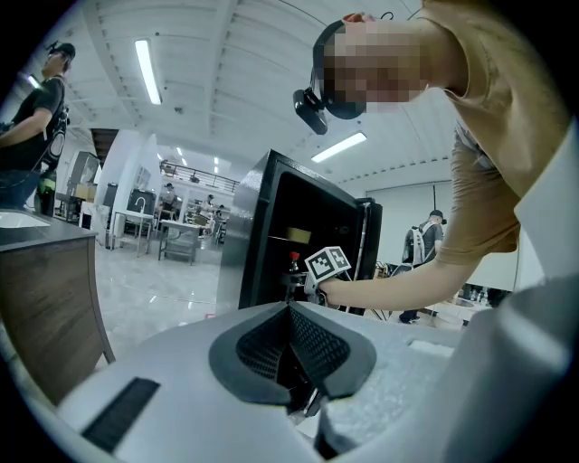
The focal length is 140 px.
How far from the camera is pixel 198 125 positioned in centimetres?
212.5

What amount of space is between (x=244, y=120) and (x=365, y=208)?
2922mm

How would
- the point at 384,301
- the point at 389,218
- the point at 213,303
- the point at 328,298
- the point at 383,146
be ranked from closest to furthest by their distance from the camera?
the point at 384,301, the point at 328,298, the point at 213,303, the point at 383,146, the point at 389,218

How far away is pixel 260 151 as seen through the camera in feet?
10.391

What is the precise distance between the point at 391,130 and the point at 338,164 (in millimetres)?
1534

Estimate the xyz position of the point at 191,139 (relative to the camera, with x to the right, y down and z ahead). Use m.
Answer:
(-2.514, -2.407, 2.651)

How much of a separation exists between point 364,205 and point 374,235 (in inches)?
4.34

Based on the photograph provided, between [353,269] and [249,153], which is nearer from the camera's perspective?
[353,269]

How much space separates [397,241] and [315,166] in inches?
110.56

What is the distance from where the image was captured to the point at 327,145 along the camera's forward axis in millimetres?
2487

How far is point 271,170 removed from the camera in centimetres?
25.9

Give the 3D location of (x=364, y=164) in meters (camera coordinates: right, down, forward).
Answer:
(1.779, -1.636, 2.792)

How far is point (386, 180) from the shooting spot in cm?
278.3

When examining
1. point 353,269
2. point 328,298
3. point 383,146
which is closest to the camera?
point 328,298

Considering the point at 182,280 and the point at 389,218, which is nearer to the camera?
the point at 182,280

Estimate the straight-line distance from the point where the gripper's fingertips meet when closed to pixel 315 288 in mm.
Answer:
171

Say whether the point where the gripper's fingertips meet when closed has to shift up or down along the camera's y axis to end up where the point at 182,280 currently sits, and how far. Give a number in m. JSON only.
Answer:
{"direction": "down", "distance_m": 0.645}

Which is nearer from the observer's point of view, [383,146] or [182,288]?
[182,288]

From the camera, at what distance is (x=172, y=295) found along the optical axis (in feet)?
3.928

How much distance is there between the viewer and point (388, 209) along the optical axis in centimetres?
289.6

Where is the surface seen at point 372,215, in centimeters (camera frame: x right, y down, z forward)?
(28.2, -5.9, 41.8)

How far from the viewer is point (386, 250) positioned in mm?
2830

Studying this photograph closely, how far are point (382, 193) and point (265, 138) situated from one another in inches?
123.76

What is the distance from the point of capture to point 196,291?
1.467 metres

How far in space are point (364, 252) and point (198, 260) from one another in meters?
3.246

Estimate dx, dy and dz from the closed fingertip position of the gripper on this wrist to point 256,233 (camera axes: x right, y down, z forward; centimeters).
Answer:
(-6.8, -5.2, 13.6)

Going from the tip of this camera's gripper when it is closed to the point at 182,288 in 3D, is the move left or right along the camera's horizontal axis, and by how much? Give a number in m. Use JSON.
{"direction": "left", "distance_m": 1.393}
